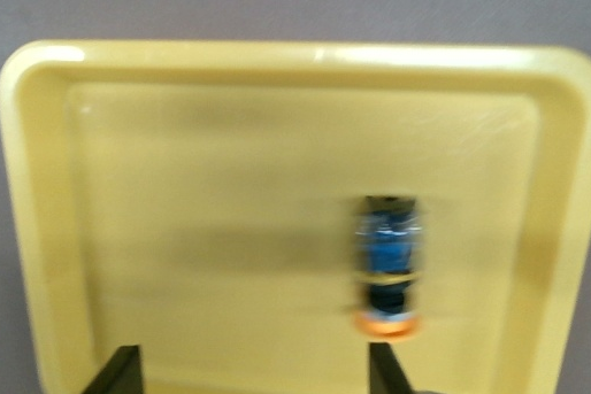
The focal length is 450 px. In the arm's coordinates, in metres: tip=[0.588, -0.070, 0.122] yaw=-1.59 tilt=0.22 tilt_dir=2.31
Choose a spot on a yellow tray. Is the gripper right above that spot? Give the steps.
Yellow tray: pixel (191, 178)
Where the gripper would land: (296, 237)
Gap right in the picture ≈ -0.067 m
Gap up in the picture ≈ 0.037 m
Picture right, in the arm's axes = (cos(yaw), sin(yaw)) = (cos(-1.59), sin(-1.59)) = (-0.019, -1.000)
Picture up, in the arm's axes = (-sin(yaw), cos(yaw)) = (1.000, -0.019)
Move = gap right * picture right + gap up * picture up = -0.067 * (-0.019, -1.000) + 0.037 * (1.000, -0.019) = (0.038, 0.066) m
Target = tip + move = (0.588, -0.070) + (0.038, 0.066) = (0.626, -0.004) m
Length of the move = sqrt(0.038^2 + 0.066^2) = 0.076 m
Lined up (within 0.02 m)? 0.076 >= 0.02, so no
